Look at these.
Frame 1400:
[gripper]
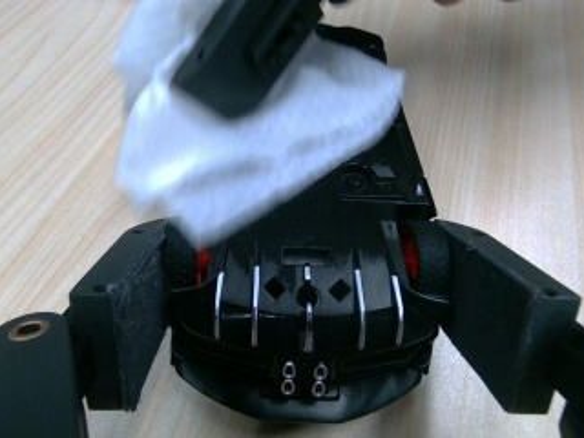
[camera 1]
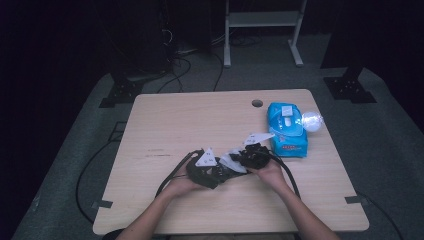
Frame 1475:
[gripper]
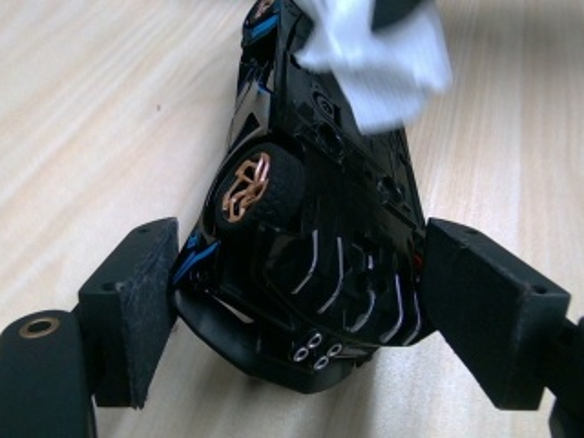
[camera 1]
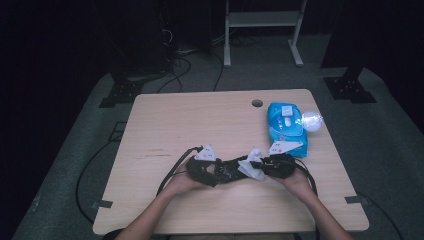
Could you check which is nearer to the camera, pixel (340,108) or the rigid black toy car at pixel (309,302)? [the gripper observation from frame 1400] the rigid black toy car at pixel (309,302)
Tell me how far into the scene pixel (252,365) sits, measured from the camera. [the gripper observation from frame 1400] approx. 81mm
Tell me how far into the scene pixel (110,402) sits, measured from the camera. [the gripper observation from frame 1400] approx. 67mm
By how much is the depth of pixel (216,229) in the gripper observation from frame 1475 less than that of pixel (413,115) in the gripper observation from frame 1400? 94mm
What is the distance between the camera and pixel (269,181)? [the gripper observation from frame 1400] approx. 93mm
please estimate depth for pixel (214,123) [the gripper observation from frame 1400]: approx. 101mm
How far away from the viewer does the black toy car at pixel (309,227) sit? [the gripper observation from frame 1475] approx. 77mm
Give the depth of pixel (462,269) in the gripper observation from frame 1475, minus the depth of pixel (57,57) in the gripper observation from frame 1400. -125mm
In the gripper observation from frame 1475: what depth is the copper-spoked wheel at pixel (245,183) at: approx. 79mm
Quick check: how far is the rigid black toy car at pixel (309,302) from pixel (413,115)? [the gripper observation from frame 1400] approx. 122mm
